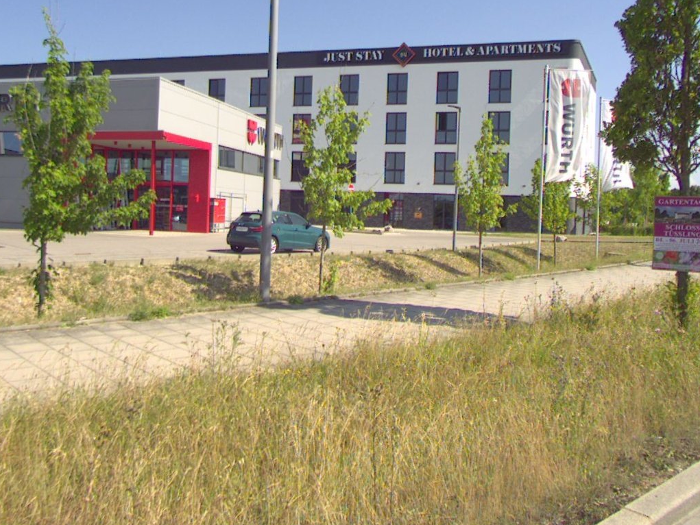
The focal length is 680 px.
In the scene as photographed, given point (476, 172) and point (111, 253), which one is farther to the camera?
point (476, 172)

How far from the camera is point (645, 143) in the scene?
29.8ft

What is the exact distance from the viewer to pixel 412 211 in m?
56.2

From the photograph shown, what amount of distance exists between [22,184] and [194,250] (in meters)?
11.3

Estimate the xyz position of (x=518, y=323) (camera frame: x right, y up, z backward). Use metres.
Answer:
(1.92, -0.67, -8.15)

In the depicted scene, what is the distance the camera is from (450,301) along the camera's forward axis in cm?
1046

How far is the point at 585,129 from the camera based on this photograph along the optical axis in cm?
2500

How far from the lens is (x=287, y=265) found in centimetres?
2031

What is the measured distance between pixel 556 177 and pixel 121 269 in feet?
52.0

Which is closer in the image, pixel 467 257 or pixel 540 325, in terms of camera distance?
pixel 540 325

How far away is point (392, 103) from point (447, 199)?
347 inches

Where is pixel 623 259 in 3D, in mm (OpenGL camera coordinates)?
(7476, 118, -19671)

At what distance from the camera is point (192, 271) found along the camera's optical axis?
1757 cm

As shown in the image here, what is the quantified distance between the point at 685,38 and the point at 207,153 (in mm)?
27076

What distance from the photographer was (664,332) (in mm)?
7910

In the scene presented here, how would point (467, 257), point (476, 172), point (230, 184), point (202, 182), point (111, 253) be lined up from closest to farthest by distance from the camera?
point (111, 253)
point (476, 172)
point (467, 257)
point (202, 182)
point (230, 184)

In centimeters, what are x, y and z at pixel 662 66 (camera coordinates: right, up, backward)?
(371, 227, -839)

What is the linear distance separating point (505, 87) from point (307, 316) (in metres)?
49.4

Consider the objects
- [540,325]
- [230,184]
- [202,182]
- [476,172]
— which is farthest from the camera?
[230,184]

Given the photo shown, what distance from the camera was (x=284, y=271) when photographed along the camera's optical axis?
19.8m

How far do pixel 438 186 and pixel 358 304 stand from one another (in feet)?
154

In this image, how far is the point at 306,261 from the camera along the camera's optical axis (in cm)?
2109

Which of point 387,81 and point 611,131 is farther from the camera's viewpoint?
point 387,81
